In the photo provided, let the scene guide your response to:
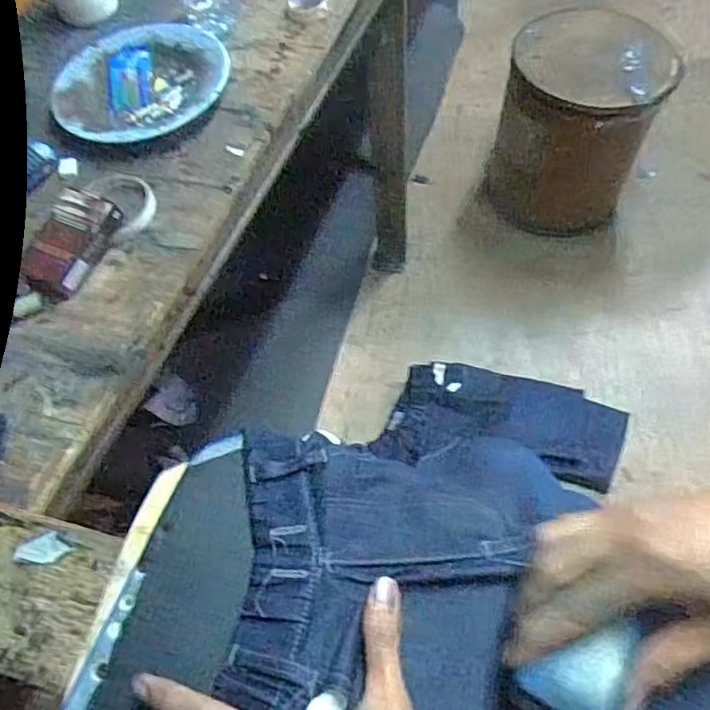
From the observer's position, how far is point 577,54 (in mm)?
1407

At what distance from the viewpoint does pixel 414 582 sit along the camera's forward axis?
1.232ft

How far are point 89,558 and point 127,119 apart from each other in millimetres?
493

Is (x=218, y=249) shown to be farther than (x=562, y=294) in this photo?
No

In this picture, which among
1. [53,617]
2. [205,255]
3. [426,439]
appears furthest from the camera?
[426,439]

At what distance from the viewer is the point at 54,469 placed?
1.599 feet

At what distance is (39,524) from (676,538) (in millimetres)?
395

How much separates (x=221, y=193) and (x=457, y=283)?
110.6 centimetres

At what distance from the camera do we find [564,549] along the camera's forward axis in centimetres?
33.0

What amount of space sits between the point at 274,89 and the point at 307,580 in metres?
0.551

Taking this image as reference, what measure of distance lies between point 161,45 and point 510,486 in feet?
3.280

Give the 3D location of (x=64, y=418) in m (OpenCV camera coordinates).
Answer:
(-0.235, 0.051, 0.511)

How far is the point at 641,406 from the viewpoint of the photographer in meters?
1.395

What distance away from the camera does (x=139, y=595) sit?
0.392 m

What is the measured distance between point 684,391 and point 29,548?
1.367 metres

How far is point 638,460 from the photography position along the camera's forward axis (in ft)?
4.329

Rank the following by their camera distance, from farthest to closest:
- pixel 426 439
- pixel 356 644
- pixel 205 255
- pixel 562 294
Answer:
pixel 562 294, pixel 426 439, pixel 205 255, pixel 356 644

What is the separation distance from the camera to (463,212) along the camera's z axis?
168.3 cm

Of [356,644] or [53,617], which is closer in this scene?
[356,644]

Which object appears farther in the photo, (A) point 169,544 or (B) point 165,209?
(B) point 165,209

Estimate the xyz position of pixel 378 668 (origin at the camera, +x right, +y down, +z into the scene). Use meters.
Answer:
(0.013, 0.170, 0.343)

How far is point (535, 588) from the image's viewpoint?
1.076 ft

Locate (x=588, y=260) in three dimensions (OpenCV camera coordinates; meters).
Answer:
(0.620, -0.251, 1.674)
